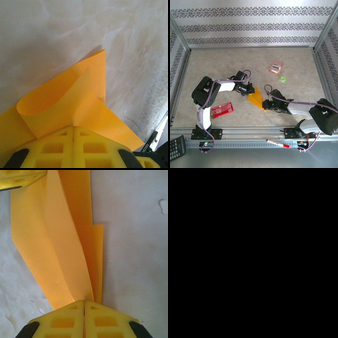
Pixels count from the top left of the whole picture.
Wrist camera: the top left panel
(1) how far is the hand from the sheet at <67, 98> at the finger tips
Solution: about 3 centimeters
